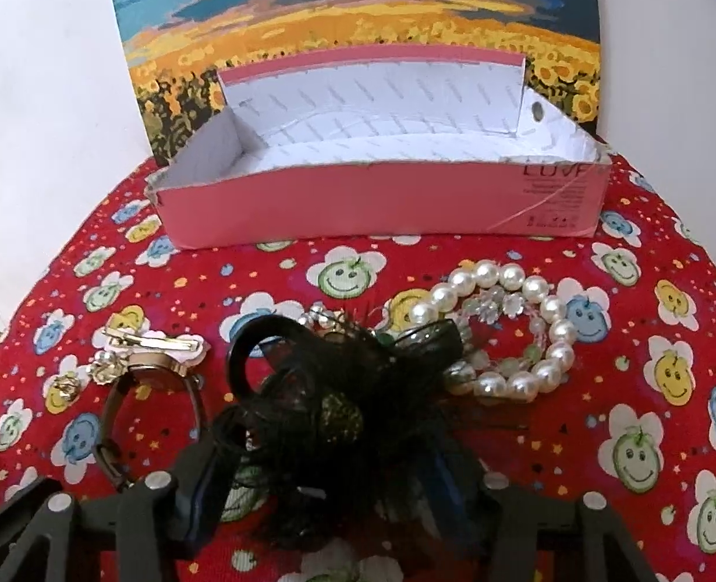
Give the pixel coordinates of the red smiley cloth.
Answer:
[674, 471]

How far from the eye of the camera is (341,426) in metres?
0.09

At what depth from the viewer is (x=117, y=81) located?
32.9 cm

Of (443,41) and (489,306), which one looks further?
(443,41)

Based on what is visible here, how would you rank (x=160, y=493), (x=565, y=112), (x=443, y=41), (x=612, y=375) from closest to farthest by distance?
(x=160, y=493)
(x=612, y=375)
(x=443, y=41)
(x=565, y=112)

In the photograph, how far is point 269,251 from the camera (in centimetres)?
20.6

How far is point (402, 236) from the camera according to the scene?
203mm

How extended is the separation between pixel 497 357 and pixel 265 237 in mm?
145

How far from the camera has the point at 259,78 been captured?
0.28 metres

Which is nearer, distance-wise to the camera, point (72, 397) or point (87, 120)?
point (72, 397)

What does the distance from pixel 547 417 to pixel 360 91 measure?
0.962 feet

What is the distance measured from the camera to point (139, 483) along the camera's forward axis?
62 millimetres

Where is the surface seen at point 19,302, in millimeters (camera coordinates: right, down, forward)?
(-963, 4, 678)

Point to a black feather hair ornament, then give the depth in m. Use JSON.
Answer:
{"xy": [323, 401], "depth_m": 0.090}

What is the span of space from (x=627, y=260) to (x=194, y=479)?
0.789ft

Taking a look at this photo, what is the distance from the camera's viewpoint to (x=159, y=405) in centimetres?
13.9

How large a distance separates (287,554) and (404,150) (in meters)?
0.29

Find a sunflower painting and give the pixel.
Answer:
(353,4)

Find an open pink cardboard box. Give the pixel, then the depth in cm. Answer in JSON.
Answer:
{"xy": [381, 208], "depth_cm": 18.8}

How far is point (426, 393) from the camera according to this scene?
0.10 metres

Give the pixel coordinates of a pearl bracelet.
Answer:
[516, 325]

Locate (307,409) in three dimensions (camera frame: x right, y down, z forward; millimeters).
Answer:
(-13, 31, 90)
